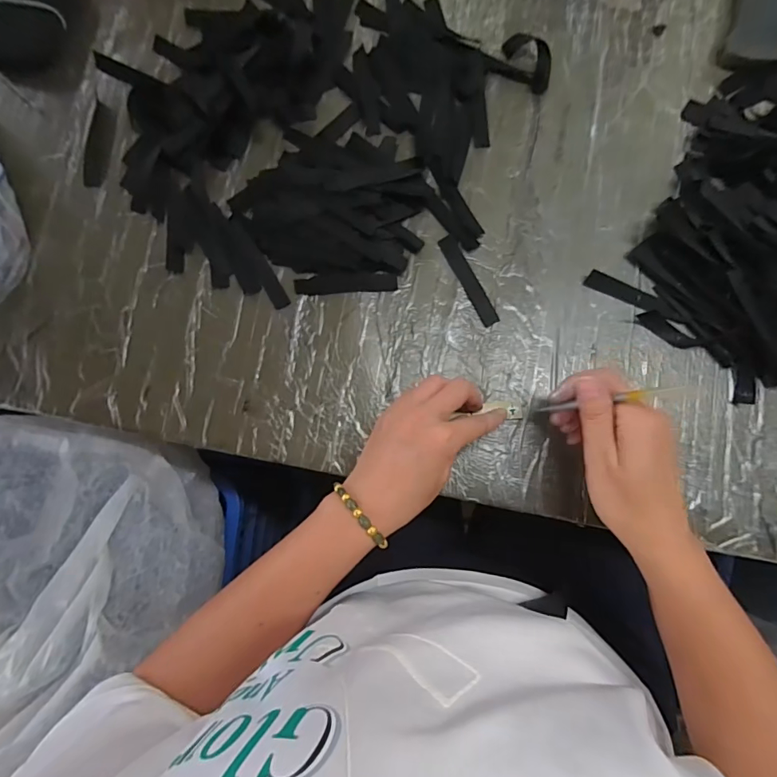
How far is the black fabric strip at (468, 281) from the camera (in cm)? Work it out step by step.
Opposite edges: (444, 237), (493, 325)
True size ≈ 9.1 cm
Size in the image = √((493 - 444)² + (325 - 237)²) = 101 px
Focal length ≈ 450 px
Distance = focal length · true size / size in the image = 450 · 9.1 / 101 = 40.5 cm
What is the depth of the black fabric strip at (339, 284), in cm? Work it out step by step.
Opposite edges: (293, 286), (397, 280)
True size ≈ 9.4 cm
Size in the image = √((397 - 293)² + (286 - 280)²) = 104 px
Distance = focal length · true size / size in the image = 450 · 9.4 / 104 = 40.7 cm
